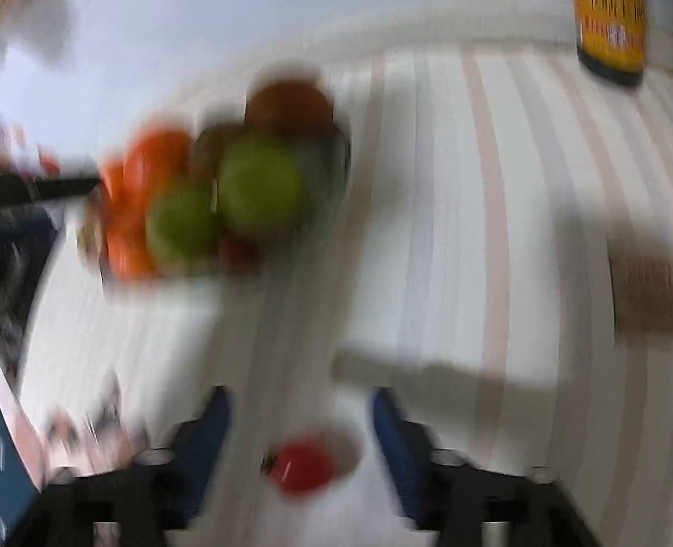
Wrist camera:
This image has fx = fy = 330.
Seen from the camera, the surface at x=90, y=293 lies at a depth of 0.320 m.
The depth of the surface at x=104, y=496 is 0.051 m.
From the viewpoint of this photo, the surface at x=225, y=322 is 0.206 m away.
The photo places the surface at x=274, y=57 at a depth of 0.281 m.
